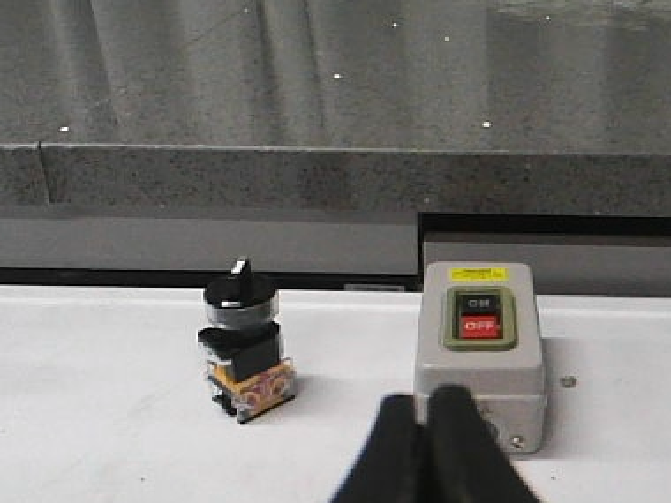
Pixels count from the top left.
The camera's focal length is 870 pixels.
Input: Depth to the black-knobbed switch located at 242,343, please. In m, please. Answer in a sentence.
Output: The black-knobbed switch located at 242,343 sits 0.418 m from the camera.
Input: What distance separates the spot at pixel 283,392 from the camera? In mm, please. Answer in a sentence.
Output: The camera sees the spot at pixel 283,392 at a depth of 444 mm.
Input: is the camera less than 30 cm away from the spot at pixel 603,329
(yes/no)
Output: No.
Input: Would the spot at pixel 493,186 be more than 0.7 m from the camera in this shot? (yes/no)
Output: No.
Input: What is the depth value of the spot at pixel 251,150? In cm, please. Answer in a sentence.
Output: The spot at pixel 251,150 sits 50.9 cm from the camera.
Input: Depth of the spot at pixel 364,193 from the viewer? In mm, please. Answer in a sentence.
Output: The camera sees the spot at pixel 364,193 at a depth of 509 mm.
